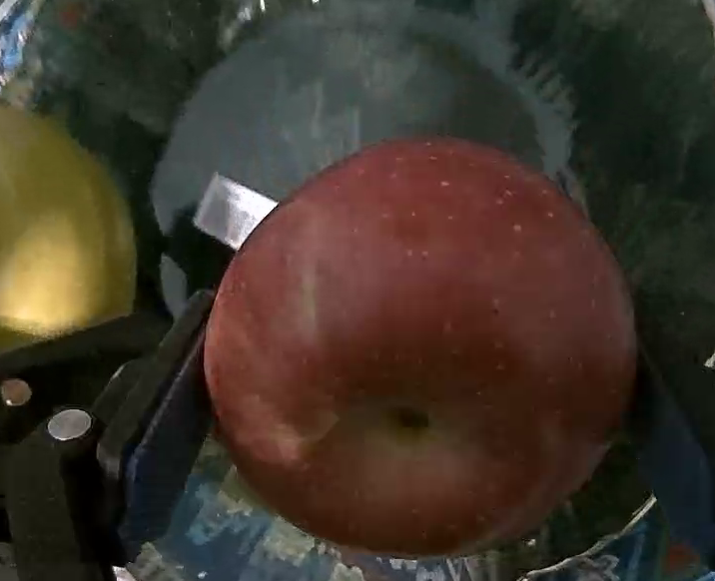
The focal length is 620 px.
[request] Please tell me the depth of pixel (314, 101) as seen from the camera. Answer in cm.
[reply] Looks like 21 centimetres.
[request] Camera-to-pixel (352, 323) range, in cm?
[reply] It's about 8 centimetres away.
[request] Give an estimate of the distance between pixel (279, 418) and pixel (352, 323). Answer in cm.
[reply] 2 centimetres
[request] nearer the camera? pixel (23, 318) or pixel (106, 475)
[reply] Going with pixel (106, 475).
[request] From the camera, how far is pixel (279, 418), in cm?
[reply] Its depth is about 9 centimetres.
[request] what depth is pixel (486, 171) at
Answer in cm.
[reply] Pixel (486, 171) sits about 9 centimetres away.
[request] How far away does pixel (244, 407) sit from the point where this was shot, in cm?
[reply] About 9 centimetres from the camera.
